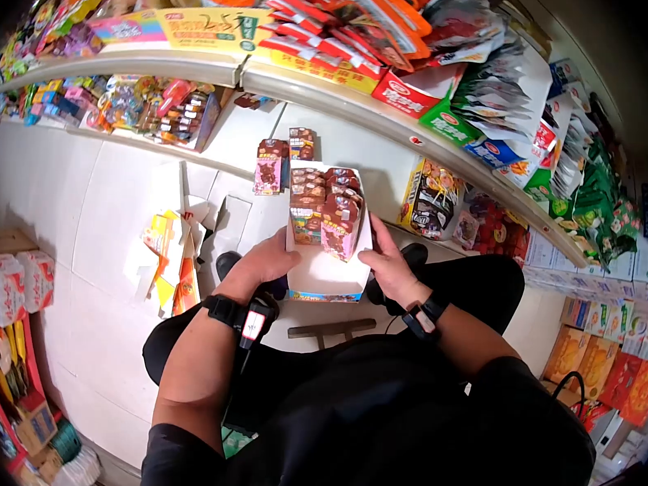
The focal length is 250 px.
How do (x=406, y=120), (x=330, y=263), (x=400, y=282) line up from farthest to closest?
(x=330, y=263)
(x=400, y=282)
(x=406, y=120)

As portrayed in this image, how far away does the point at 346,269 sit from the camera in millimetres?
495

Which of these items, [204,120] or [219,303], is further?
[204,120]

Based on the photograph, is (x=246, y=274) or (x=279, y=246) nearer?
(x=246, y=274)

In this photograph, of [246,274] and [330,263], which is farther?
[330,263]

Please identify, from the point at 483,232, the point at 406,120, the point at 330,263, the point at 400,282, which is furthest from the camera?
the point at 483,232

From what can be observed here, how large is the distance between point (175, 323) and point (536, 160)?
2.186ft

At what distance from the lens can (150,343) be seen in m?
0.33

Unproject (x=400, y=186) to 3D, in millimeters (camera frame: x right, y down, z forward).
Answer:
(230, -169, 718)

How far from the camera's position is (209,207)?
30.52 inches

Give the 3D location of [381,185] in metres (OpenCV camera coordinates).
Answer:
(0.169, -0.168, 0.709)

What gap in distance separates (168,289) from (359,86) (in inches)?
30.99

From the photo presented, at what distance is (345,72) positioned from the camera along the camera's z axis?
0.803ft

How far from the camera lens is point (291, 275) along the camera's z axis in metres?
0.48

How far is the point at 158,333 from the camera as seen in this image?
1.145 feet

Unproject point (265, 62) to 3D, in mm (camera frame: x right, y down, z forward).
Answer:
(-72, -224, 248)

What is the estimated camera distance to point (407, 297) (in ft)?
1.31

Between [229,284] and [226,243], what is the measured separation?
49.8cm

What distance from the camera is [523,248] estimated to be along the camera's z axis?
67.1 centimetres

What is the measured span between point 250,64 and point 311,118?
1.415ft

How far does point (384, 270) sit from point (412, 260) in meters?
0.49

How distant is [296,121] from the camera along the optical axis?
0.65 meters

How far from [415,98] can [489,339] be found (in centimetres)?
35.5
